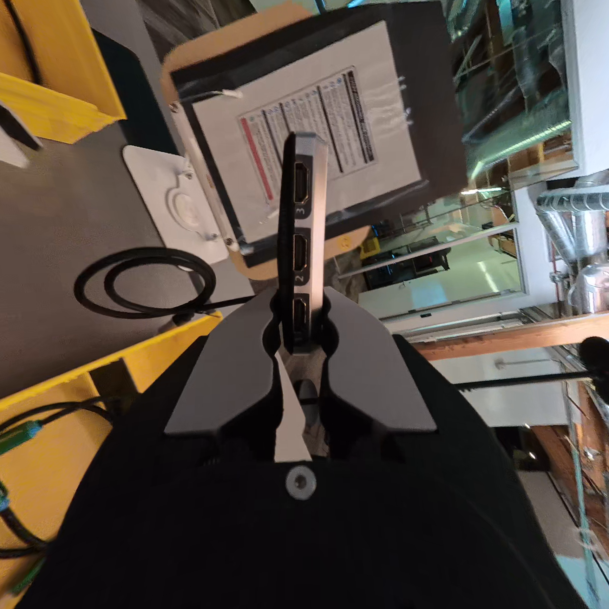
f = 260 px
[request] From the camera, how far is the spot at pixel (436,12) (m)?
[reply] Somewhere near 0.400m.
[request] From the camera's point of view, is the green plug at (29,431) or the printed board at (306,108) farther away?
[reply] the printed board
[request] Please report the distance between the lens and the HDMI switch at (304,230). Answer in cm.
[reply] 10.2cm, roughly.
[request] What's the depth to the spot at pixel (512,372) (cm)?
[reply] About 444.3cm from the camera.
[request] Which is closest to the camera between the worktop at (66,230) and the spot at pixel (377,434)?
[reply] The spot at pixel (377,434), I think.
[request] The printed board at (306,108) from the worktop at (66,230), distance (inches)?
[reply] approx 14.3in
